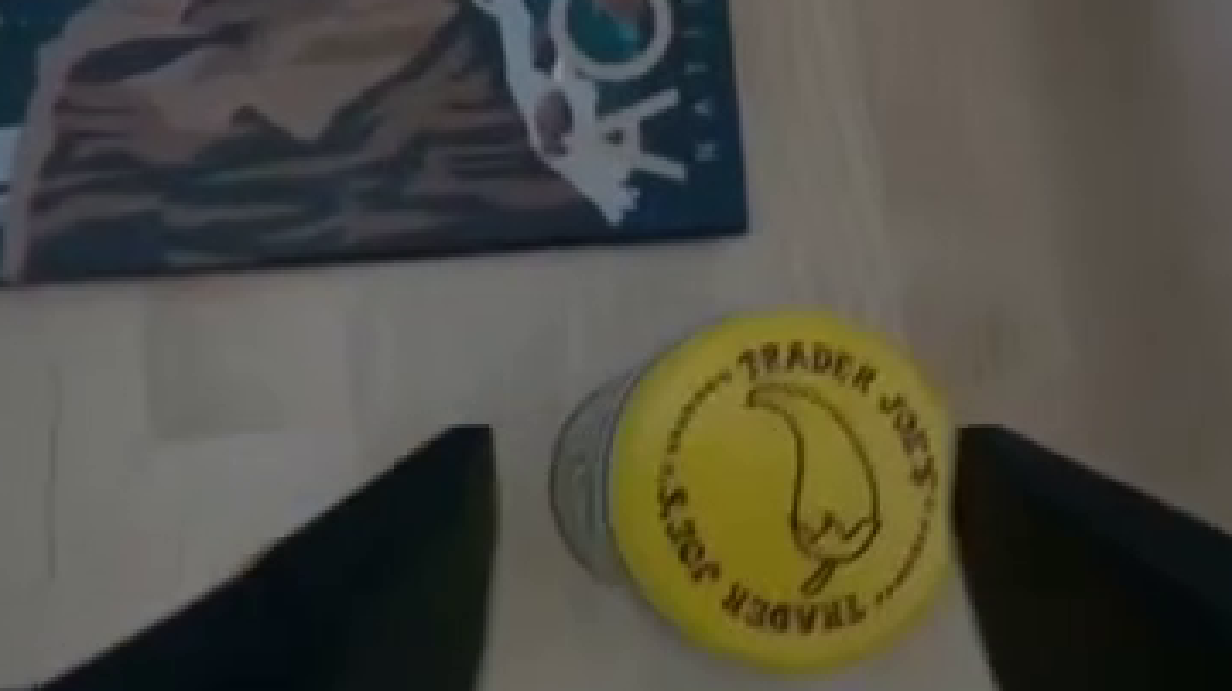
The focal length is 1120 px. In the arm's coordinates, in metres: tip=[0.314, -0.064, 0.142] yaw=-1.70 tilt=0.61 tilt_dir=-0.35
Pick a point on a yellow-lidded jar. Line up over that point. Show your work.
Yellow-lidded jar: at (792, 487)
Going straight down, the gripper lands at: (664, 486)
Offset right in the picture ≈ 0.017 m
Offset up in the picture ≈ 0.000 m
Picture right, in the arm's axes = (cos(yaw), sin(yaw)) = (cos(-1.70), sin(-1.70)) = (-0.129, -0.992)
Picture up, in the arm's axes = (-sin(yaw), cos(yaw)) = (0.992, -0.129)
Move = offset right × picture right + offset up × picture up = 0.017 × (-0.129, -0.992) + 0.000 × (0.992, -0.129) = (-0.002, -0.017) m
Goal = tip + move = (0.314, -0.064) + (-0.002, -0.017) = (0.312, -0.081) m
Distance to move = √((-0.002)² + (-0.017)²) = 0.017 m
Already lined up (within 0.02 m)? 0.017 < 0.02, so yes
